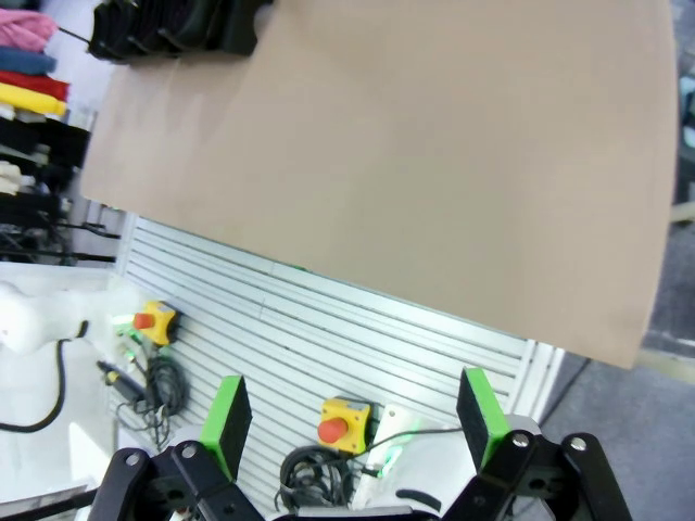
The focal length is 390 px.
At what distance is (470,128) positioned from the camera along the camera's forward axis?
0.464m

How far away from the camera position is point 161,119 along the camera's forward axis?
0.714 m

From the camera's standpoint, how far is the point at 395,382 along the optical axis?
0.631 meters

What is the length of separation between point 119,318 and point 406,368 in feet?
2.184

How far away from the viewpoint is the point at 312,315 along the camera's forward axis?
70.2cm

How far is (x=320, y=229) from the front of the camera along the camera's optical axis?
1.796ft

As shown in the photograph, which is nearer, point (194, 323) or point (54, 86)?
point (194, 323)

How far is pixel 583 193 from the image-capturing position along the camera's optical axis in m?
0.404

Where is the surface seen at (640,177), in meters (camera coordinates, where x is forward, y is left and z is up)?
(0.372, -0.350, 0.109)

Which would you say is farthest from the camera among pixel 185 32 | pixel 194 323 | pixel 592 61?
pixel 194 323

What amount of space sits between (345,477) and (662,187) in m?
0.670

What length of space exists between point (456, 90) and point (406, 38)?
0.390 feet

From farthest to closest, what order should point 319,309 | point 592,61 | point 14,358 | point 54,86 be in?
1. point 54,86
2. point 14,358
3. point 319,309
4. point 592,61

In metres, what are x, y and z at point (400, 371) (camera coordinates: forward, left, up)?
(0.629, -0.086, -0.169)

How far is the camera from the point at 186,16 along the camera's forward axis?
50.0cm

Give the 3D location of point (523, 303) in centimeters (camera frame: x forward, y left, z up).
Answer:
(43.2, -20.7, -4.1)

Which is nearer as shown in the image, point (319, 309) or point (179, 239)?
point (319, 309)

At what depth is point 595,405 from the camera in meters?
1.078

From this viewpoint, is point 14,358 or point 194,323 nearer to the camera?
point 194,323

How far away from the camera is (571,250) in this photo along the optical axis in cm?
41.0

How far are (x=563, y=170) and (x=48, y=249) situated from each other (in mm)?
3475

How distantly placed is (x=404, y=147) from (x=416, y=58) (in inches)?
5.42

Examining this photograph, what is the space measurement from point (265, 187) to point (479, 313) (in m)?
0.362
